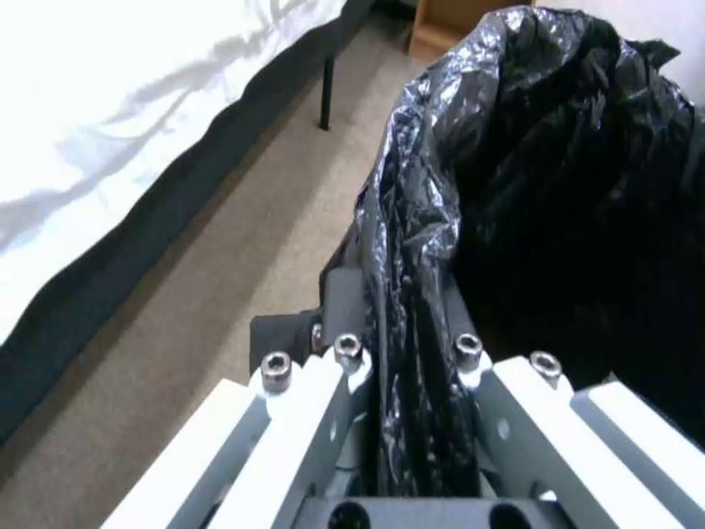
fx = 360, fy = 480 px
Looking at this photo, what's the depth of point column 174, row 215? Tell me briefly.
Maybe 0.383 metres.
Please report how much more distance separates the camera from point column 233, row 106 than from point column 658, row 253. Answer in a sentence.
My estimate is 0.247 metres.
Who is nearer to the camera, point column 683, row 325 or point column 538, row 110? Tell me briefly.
Point column 538, row 110.
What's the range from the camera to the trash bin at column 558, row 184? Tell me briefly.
Around 0.185 metres.
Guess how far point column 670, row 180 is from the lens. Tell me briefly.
0.178 metres, roughly.
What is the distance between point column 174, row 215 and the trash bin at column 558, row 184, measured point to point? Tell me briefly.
About 0.356 metres, straight-line.
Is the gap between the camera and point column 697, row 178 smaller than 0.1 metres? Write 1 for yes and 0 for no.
0
